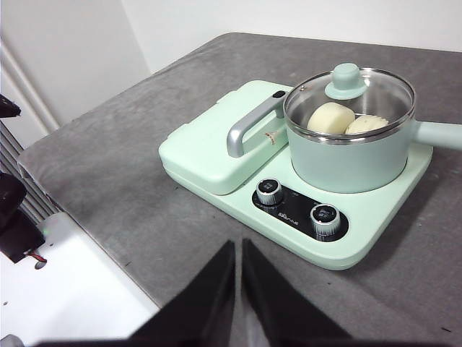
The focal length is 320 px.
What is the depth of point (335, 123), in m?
0.423
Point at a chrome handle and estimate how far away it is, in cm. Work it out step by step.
Location: (271, 104)
Edge pixels: (227, 150), (282, 98)
Span in the image = sqrt((282 - 227)**2 + (150 - 98)**2) = 76 px
Real span ~ 11.6 cm
Depth = focal length * real span / span in the image = 320 * 11.6 / 76 = 48.8 cm
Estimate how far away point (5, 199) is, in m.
0.469
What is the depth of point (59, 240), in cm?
54.6
